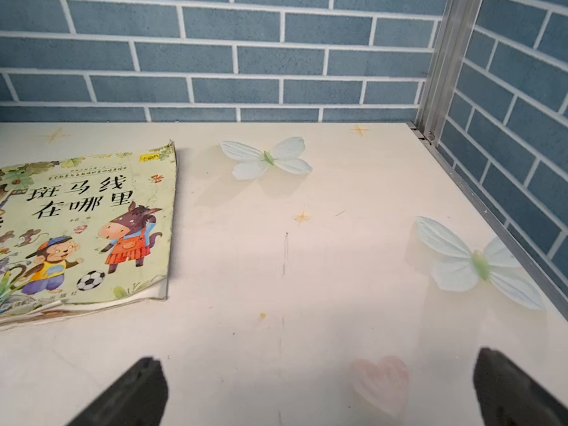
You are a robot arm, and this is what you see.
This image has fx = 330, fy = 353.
Depth-wise, along the approach, the picture book lies in front of the fingers by 146 mm.
In this image, the picture book sits on the gripper's left.
